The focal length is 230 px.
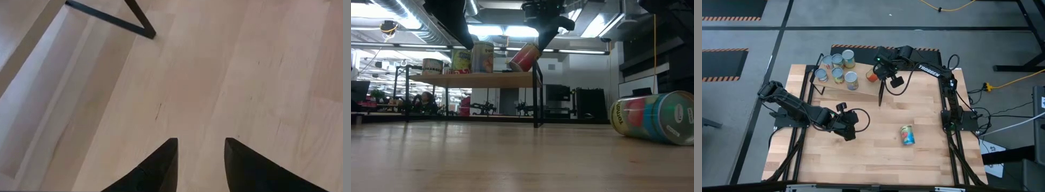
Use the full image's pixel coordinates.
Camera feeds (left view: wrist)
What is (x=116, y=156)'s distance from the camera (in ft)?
0.935

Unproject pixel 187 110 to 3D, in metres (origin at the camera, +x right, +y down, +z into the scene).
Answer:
(0.021, 0.017, 0.280)

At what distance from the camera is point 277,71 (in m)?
0.265

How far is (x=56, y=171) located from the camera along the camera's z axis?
0.301 m

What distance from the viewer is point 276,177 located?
0.065 m

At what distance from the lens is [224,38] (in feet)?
0.974

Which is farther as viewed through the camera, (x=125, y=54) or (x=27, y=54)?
(x=125, y=54)

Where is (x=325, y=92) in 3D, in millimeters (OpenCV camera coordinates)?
(170, -4, 243)

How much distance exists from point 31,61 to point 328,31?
429 mm

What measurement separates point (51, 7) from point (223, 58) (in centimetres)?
19.3

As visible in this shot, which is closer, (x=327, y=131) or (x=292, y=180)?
(x=292, y=180)

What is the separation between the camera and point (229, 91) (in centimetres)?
27.3

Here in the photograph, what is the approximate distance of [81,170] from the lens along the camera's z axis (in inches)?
11.49

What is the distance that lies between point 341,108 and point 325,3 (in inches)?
5.26

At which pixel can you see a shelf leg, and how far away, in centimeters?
(137, 12), 27.4 centimeters

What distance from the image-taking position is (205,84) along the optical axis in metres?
0.284

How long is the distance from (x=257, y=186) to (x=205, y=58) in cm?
24.0
